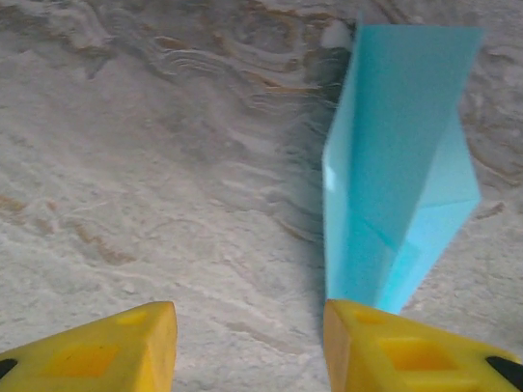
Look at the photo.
jaw alignment to the paper plane at (402, 169)	Right by 0.071 m / up by 0.001 m
the paper plane at (402, 169) approach-axis distance ahead of gripper	0.091 m
